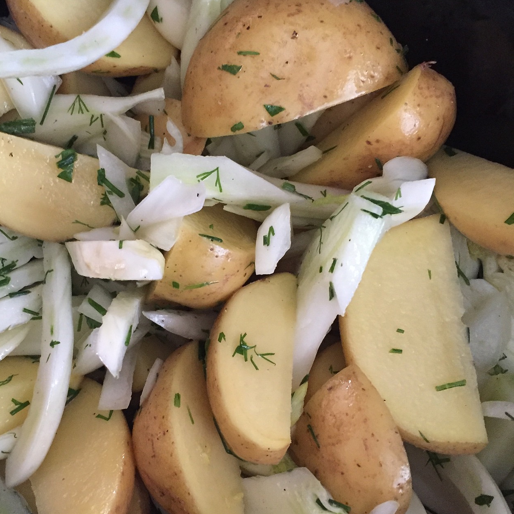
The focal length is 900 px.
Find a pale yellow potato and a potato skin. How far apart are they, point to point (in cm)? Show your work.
Pale yellow potato: pixel (423, 339), depth ≈ 22.9 cm
Potato skin: pixel (288, 54), depth ≈ 22.0 cm
Gap across the image ≈ 7.9 cm
Depth gap = 22.9 - 22.0 = 0.9 cm
Distance = √(gap across the image² + depth gap²) = √(7.9² + 0.9²) = 8.0 cm
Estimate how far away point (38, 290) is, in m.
0.239
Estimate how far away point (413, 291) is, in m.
0.231
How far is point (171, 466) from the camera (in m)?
0.221
